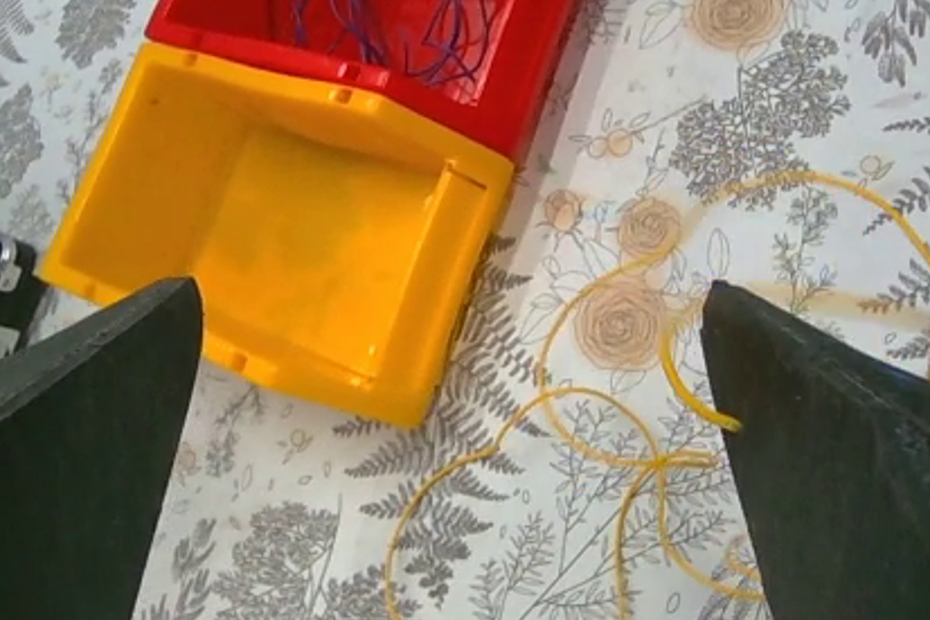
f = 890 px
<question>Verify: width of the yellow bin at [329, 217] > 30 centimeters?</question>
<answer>No.</answer>
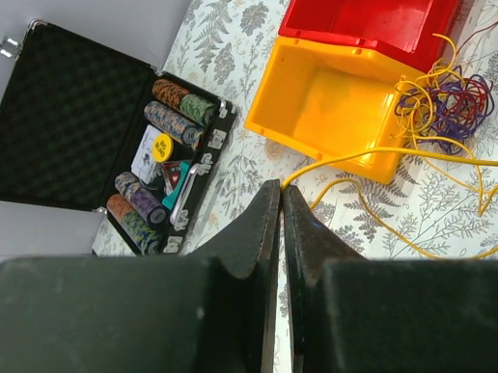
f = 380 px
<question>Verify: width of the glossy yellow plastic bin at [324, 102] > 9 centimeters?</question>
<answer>Yes.</answer>
